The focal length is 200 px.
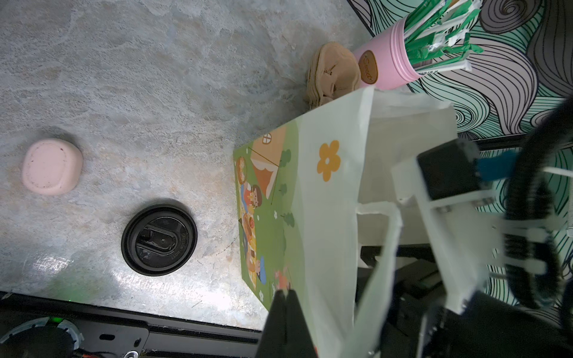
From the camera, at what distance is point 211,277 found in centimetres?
32.3

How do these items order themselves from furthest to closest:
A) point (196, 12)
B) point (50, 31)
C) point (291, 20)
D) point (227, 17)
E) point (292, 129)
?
point (291, 20) > point (227, 17) > point (196, 12) > point (50, 31) > point (292, 129)

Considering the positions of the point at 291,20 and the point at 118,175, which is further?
the point at 291,20

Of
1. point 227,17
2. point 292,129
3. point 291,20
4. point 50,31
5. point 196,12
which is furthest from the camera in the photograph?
point 291,20

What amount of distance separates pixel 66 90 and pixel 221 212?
0.770 feet

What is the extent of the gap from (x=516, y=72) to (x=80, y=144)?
94.2cm

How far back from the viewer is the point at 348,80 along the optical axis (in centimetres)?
40.2

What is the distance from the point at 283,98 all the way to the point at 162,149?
0.231 metres

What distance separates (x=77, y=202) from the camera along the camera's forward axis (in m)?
0.244

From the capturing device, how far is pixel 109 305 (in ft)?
0.847

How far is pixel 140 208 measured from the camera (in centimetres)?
27.6

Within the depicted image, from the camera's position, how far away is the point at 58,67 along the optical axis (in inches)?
9.28

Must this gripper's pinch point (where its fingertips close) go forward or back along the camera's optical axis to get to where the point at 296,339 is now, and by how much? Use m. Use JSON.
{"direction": "back", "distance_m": 0.029}

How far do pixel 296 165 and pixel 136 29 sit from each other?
298mm

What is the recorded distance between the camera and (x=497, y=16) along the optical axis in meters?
0.451

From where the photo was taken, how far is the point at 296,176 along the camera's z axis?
0.169 m

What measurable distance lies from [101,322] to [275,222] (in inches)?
9.98

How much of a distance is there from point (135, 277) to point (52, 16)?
311mm

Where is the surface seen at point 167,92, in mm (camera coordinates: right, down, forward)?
(-167, -125, 293)

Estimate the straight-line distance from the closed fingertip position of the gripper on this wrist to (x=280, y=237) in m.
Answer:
0.099

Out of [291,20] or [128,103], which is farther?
[291,20]

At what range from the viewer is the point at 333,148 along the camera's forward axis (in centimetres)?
13.2

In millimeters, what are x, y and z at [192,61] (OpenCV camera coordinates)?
(-139, -178, 310)

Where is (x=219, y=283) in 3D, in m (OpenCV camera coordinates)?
(-0.103, 0.152, 0.330)

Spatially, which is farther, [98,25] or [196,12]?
[196,12]

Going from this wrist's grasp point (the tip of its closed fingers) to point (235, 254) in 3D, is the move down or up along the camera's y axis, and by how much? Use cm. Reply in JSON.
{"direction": "down", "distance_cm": 6.1}

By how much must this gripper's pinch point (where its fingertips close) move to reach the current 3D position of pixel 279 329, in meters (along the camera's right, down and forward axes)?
(0.000, -0.004, -0.025)
